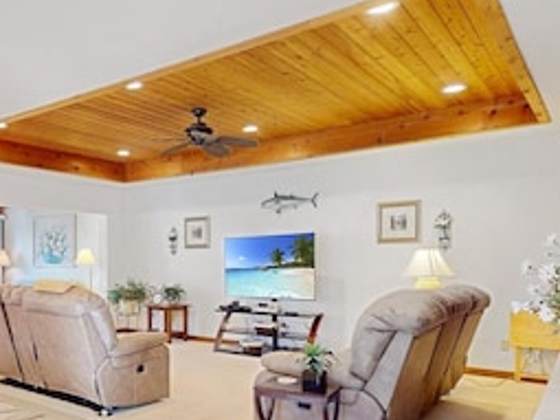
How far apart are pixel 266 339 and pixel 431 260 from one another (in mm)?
2307

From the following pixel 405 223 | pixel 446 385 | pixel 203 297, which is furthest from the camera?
pixel 203 297

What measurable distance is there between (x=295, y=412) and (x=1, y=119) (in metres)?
3.40

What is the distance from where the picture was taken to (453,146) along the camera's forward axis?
6450mm

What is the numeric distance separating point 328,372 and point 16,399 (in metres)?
2.73

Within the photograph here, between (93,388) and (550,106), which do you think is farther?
(550,106)

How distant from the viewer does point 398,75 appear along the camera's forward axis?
16.1 ft

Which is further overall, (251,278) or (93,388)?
(251,278)

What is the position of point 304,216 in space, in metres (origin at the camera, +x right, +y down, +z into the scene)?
(0.22, 0.11, 7.30)

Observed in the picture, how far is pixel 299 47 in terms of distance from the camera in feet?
13.3

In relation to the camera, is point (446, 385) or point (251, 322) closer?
point (446, 385)

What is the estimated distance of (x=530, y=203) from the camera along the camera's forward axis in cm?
607

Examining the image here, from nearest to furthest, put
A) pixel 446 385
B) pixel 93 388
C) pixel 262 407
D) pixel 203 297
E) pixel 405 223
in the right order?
pixel 262 407 < pixel 93 388 < pixel 446 385 < pixel 405 223 < pixel 203 297

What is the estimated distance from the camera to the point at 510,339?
5.60 metres

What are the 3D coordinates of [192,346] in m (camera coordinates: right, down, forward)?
(-1.23, 1.88, 7.43)

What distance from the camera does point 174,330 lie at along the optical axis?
8006mm

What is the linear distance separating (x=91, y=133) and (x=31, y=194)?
1576mm

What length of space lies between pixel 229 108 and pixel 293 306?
283 centimetres

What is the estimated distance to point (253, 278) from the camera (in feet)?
24.5

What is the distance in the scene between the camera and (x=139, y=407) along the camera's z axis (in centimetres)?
417

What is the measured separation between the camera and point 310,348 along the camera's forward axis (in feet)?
10.4

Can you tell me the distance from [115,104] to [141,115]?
0.48 metres

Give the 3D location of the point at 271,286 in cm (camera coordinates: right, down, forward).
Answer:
(-18, 101, 729)
